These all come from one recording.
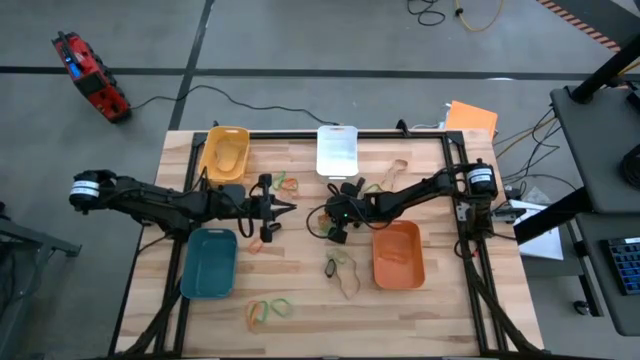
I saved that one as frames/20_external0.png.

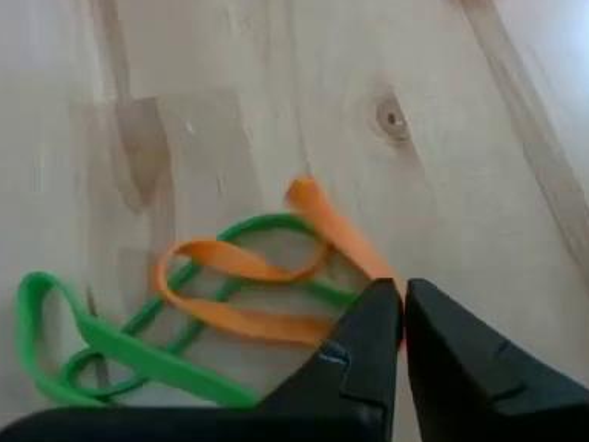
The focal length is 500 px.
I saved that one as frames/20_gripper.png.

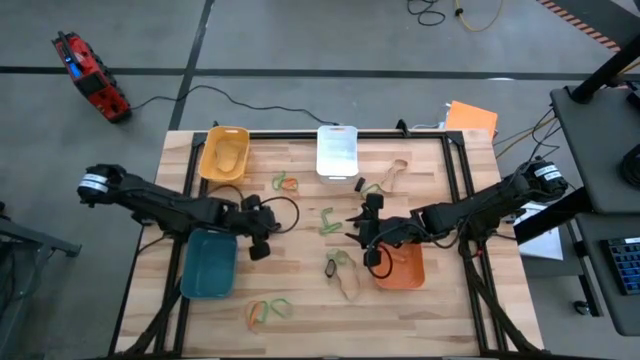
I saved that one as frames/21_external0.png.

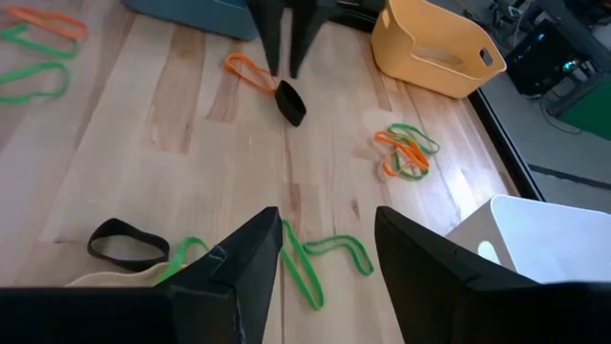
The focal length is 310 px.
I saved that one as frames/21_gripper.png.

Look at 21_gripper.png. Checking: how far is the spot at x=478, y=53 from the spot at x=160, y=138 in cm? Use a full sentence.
The distance separating the spot at x=478, y=53 and the spot at x=160, y=138 is roughly 53.6 centimetres.
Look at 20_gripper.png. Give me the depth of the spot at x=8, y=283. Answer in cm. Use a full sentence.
Looking through the camera, the spot at x=8, y=283 is about 12.1 centimetres away.
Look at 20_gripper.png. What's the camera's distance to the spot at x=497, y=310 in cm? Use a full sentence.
The distance between the lens and the spot at x=497, y=310 is 12.0 centimetres.
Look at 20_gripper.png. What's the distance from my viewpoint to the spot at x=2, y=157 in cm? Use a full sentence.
The photo places the spot at x=2, y=157 at a depth of 13.2 centimetres.
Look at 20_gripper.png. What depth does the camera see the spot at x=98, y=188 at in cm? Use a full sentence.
As far as I can tell, the spot at x=98, y=188 is 13.0 centimetres from the camera.
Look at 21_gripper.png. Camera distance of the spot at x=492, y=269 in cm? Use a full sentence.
The photo places the spot at x=492, y=269 at a depth of 6.5 centimetres.
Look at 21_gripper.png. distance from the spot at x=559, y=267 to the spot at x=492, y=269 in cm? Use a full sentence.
Measured point to point, the spot at x=559, y=267 and the spot at x=492, y=269 are 41.8 centimetres apart.
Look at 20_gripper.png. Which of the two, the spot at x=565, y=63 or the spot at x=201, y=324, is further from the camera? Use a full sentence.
Comparing the spot at x=201, y=324 and the spot at x=565, y=63, the more distant object is the spot at x=565, y=63.
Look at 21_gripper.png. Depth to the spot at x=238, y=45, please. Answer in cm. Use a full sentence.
The photo places the spot at x=238, y=45 at a depth of 41.3 centimetres.
